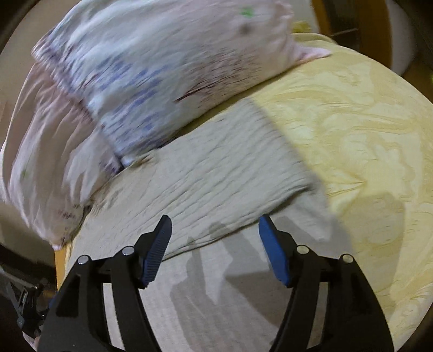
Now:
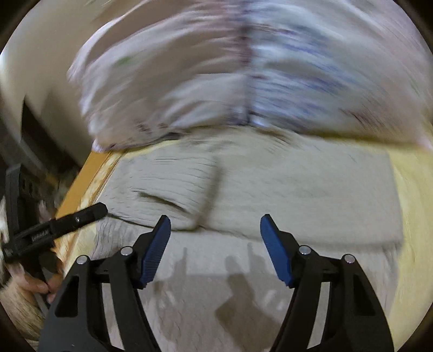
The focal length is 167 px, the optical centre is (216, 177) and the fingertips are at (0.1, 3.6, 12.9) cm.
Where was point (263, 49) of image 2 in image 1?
[91, 103]
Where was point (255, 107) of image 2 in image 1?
[118, 150]
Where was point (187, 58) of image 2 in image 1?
[57, 146]
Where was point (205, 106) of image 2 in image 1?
[87, 174]
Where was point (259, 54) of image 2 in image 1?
[92, 109]
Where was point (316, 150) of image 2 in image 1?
[173, 152]
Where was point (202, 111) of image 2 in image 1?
[88, 180]
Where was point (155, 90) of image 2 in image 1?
[54, 182]
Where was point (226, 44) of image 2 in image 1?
[72, 116]
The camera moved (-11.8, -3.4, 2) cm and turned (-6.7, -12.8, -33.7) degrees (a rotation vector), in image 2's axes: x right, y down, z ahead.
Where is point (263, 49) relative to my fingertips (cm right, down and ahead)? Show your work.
Same point in image 1: (91, 103)
Lens distortion: too large to triangulate
Estimated depth: about 18.0 cm
Right of the camera: about 6.8 cm
Down from the camera: about -18.4 cm
Offset = (right, down, depth) - fingertips = (6.8, -18.4, 18.0) - (0.1, 3.6, 12.9) = (6.7, -22.0, 5.1) cm
Would closing now pinch that exact spot? no
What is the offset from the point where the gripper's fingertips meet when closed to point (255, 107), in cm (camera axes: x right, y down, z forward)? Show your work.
Same point in image 1: (118, 150)
Lens distortion: too large to triangulate
Estimated depth: about 25.4 cm
Right of the camera: about 6.6 cm
Down from the camera: about -11.6 cm
Offset = (right, down, depth) - fingertips = (6.6, -11.6, 25.4) - (0.1, 3.6, 12.9) = (6.5, -15.2, 12.5) cm
Would closing now pinch that exact spot? no
